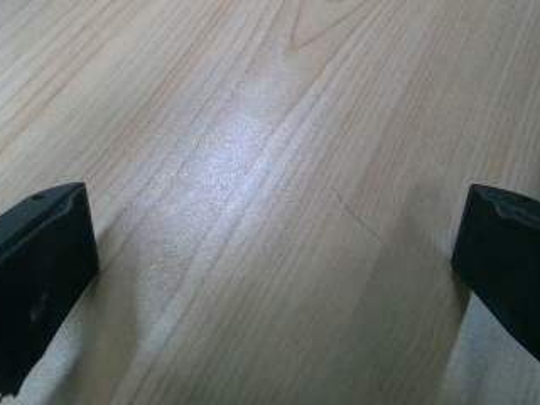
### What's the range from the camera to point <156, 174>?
10.5 centimetres

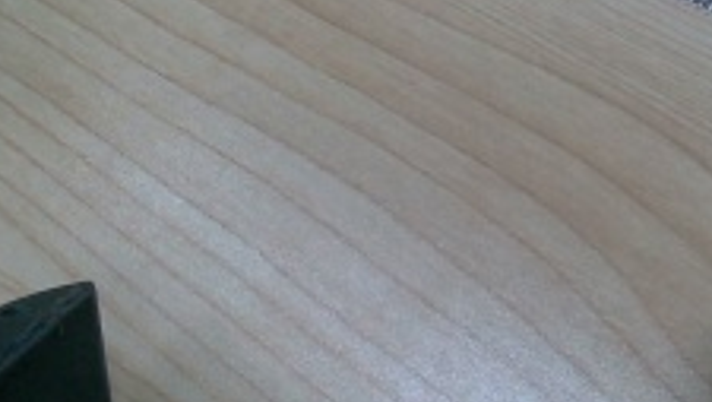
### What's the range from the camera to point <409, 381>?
9.7 centimetres

